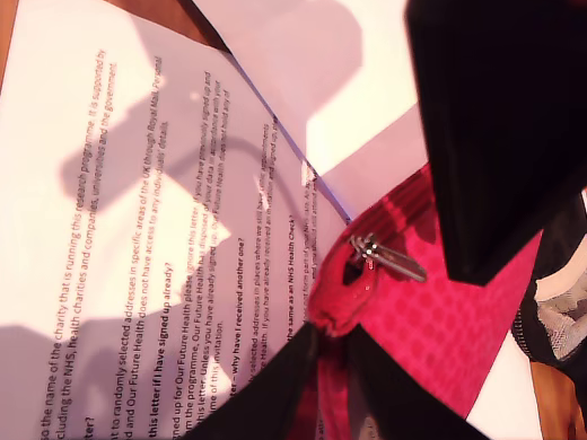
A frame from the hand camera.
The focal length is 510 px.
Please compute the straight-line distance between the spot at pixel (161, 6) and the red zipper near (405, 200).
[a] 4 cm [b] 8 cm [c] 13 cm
c

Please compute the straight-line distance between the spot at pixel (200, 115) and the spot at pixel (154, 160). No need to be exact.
3 cm

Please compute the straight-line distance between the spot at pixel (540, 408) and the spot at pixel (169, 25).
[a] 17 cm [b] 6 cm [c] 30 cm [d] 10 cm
c

